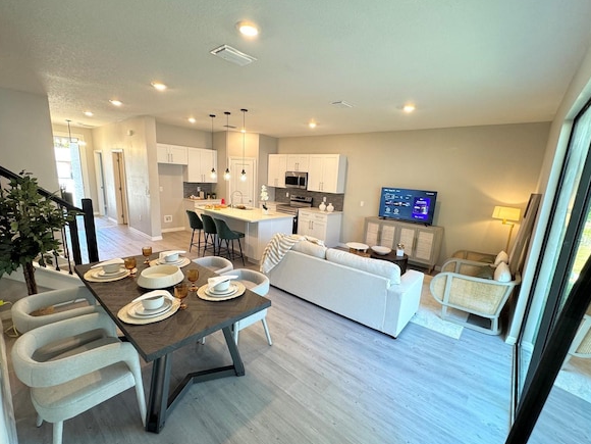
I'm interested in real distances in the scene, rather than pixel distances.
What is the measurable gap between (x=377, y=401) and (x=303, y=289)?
1.63 metres

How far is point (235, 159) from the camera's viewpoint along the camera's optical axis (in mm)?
7241

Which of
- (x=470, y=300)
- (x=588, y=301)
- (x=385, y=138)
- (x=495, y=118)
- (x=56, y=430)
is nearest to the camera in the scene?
(x=588, y=301)

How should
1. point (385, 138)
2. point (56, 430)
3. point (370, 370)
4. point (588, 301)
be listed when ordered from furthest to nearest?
point (385, 138)
point (370, 370)
point (56, 430)
point (588, 301)

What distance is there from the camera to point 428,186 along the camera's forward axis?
5100mm

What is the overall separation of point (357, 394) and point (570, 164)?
2.67 meters

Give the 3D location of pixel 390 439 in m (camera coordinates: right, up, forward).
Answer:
(0.62, -1.42, 1.67)

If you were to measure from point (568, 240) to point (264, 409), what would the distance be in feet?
8.20

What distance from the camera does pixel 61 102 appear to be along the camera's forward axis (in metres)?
4.71

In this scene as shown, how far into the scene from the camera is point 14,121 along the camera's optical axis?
415 cm

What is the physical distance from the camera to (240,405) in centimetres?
189

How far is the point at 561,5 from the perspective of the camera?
58.2 inches

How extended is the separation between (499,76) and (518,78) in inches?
7.3

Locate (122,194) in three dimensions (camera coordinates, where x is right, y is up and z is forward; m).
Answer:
(-4.79, 0.75, 7.61)

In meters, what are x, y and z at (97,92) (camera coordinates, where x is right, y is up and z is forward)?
(-2.77, 1.81, 3.90)

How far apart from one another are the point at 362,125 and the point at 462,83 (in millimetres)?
2492

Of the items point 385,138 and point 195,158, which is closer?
point 385,138

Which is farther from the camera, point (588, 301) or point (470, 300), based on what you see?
point (470, 300)

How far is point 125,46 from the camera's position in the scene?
7.73ft

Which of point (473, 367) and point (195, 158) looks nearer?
point (473, 367)

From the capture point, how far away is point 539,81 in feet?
8.14

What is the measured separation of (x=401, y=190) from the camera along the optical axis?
5250mm

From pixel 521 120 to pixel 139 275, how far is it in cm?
540
